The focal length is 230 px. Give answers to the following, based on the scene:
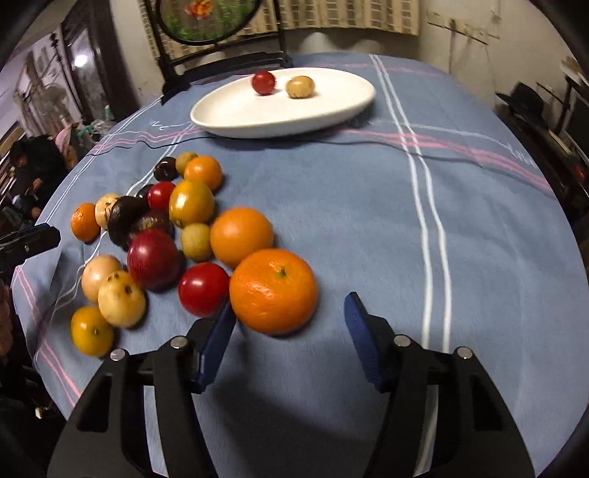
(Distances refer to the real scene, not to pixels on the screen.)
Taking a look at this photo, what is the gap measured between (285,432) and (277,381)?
0.03 m

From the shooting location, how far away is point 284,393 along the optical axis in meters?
0.10

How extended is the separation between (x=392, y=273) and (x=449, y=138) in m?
0.19

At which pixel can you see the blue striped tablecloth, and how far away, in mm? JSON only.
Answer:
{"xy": [368, 221], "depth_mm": 149}

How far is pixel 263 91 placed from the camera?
30.7 cm

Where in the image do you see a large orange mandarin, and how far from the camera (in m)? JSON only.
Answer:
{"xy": [274, 291], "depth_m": 0.097}

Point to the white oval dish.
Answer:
[258, 121]

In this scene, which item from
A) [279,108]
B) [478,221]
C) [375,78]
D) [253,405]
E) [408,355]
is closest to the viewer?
[408,355]

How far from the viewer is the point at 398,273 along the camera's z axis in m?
0.12

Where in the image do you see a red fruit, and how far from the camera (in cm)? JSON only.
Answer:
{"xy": [263, 82], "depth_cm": 29.4}

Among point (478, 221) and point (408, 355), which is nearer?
point (408, 355)

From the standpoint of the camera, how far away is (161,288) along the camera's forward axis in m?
0.14

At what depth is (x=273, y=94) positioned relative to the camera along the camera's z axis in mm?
316

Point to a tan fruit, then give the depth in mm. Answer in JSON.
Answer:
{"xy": [300, 87], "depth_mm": 274}

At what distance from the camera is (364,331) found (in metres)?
0.09

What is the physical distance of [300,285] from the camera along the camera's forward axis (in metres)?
0.10

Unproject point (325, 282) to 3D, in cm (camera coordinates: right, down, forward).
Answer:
(1.9, 2.4, 12.9)

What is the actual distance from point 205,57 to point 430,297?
4.818 ft

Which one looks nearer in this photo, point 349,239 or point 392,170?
point 349,239

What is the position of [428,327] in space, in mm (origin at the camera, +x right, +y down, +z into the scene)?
(75, 48, 101)

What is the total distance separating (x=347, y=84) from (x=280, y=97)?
0.350 feet

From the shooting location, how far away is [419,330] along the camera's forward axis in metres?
0.10

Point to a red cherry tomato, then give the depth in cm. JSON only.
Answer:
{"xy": [203, 289], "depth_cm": 11.3}
